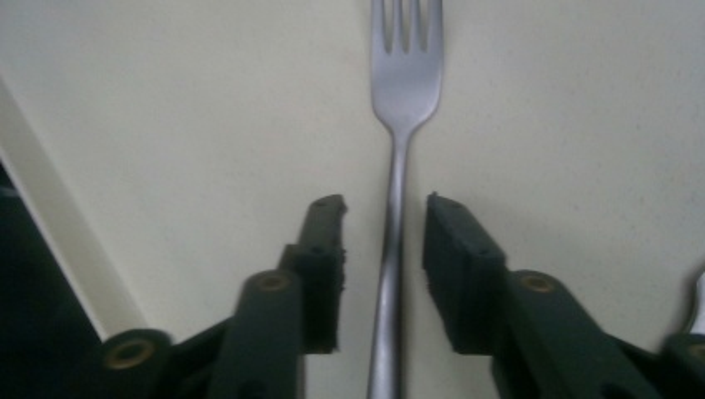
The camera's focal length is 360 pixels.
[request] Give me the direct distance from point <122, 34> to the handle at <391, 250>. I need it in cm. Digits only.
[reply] 14.1
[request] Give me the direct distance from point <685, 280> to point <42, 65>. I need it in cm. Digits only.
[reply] 24.8
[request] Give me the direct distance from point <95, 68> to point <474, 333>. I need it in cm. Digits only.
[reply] 17.4
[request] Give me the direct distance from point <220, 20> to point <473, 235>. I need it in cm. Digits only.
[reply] 12.4
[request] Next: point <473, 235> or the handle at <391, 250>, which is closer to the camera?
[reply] point <473, 235>
